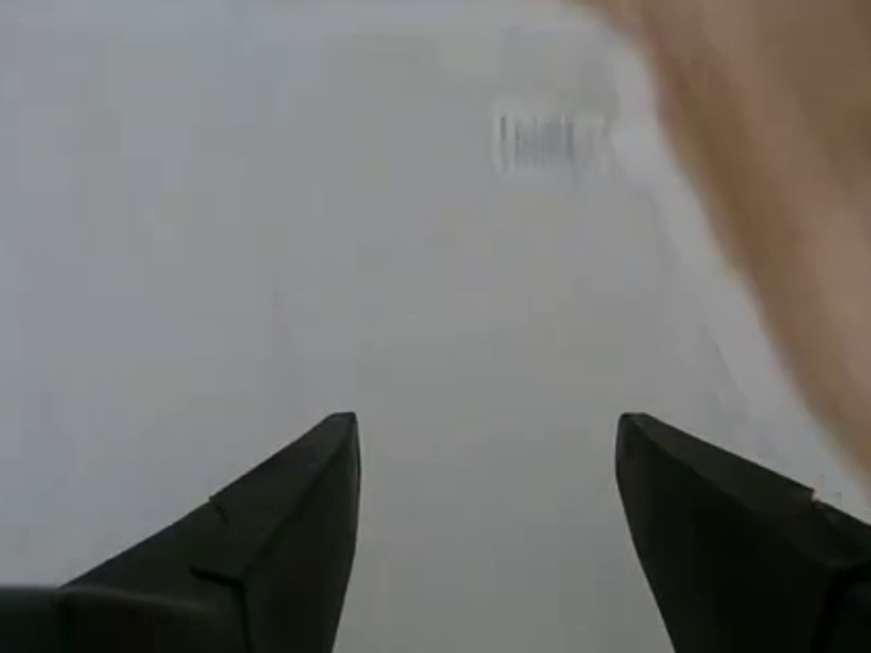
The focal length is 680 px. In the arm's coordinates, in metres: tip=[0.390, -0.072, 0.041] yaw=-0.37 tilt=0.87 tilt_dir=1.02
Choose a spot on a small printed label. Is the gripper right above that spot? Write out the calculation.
Small printed label: pixel (545, 141)
Going straight down, the gripper lands at: (428, 527)
Error right in the image ≈ 0.035 m
Error up in the image ≈ 0.118 m
Image right, in the arm's axes = (cos(yaw), sin(yaw)) = (cos(-0.37), sin(-0.37)) = (0.932, -0.362)
Image up, in the arm's axes = (-sin(yaw), cos(yaw)) = (0.362, 0.932)
Move = error right * image right + error up * image up = 0.035 * (0.932, -0.362) + 0.118 * (0.362, 0.932) = (0.075, 0.097) m
Target = tip + move = (0.390, -0.072) + (0.075, 0.097) = (0.465, 0.025) m
Length of the move = sqrt(0.075^2 + 0.097^2) = 0.123 m
Lined up (within 0.02 m)? 0.123 >= 0.02, so no
